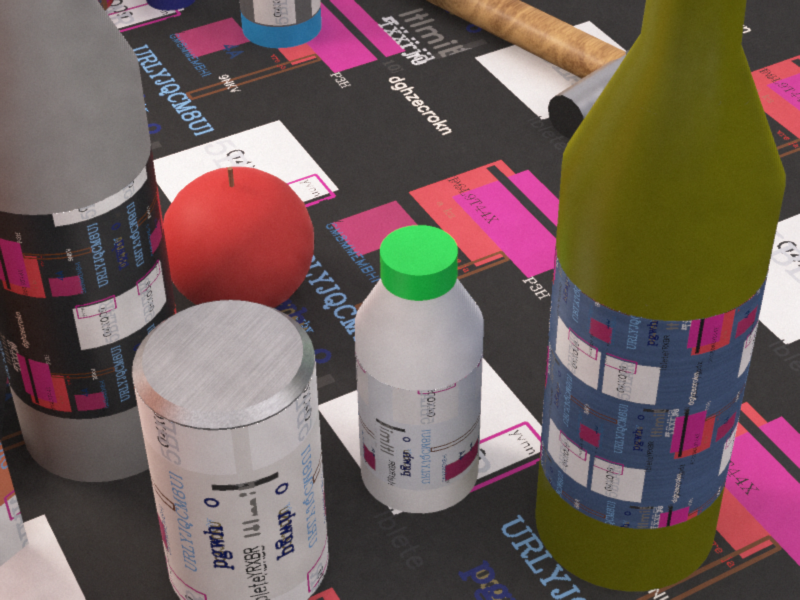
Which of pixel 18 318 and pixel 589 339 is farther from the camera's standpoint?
pixel 18 318

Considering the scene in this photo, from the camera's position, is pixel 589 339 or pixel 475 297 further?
pixel 475 297

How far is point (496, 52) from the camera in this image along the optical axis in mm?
911

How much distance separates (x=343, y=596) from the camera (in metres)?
0.611

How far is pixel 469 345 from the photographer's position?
591mm

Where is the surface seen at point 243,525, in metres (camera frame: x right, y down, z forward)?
(-0.058, 0.083, 0.556)

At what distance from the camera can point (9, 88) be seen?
20.81 inches

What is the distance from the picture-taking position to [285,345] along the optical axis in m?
0.545

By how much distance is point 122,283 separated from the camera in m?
0.594

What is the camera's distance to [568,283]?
529mm

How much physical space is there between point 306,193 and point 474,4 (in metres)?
0.188

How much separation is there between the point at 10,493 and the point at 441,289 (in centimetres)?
19.5

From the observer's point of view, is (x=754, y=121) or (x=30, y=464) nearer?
(x=754, y=121)

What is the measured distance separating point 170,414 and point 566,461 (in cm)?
15.7

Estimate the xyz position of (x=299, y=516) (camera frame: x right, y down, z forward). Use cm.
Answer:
(-3.8, 8.2, 56.9)

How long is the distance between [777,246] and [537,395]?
16.8 centimetres

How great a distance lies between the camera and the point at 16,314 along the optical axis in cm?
59.8

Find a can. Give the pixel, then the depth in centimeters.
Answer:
(234, 451), 52.8 centimeters
